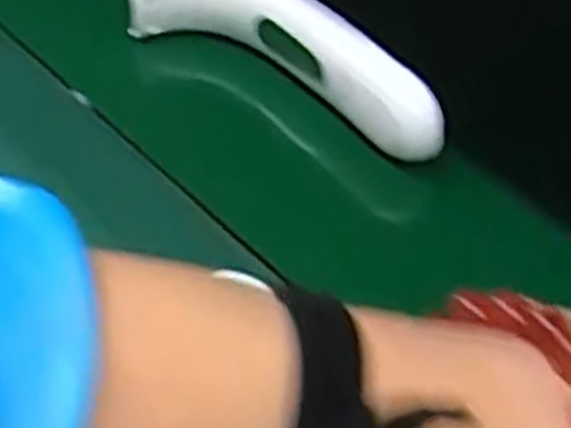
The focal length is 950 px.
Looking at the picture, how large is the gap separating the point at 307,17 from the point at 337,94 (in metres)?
0.047

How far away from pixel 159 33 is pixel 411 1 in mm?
1200

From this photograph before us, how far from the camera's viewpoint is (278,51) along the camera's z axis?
1.795ft

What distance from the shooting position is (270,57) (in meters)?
0.553

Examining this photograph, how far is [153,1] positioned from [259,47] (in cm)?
6.8

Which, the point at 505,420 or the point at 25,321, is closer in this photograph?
the point at 25,321

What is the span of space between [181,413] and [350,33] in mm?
316

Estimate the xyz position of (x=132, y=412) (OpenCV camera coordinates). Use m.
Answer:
(-0.035, 0.045, 0.219)

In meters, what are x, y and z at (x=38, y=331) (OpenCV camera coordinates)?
(-0.052, 0.025, 0.202)

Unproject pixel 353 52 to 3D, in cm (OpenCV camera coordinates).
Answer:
(3.6, -8.5, 49.8)

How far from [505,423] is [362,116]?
27.2 centimetres

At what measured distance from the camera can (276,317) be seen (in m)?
0.246

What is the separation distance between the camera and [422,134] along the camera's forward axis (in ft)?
1.610

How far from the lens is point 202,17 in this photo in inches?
21.78

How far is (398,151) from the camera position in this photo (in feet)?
1.658

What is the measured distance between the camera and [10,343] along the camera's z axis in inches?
7.69

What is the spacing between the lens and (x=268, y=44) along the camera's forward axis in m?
0.548

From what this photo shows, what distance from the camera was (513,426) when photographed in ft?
0.847

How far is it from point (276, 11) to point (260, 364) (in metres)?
0.333
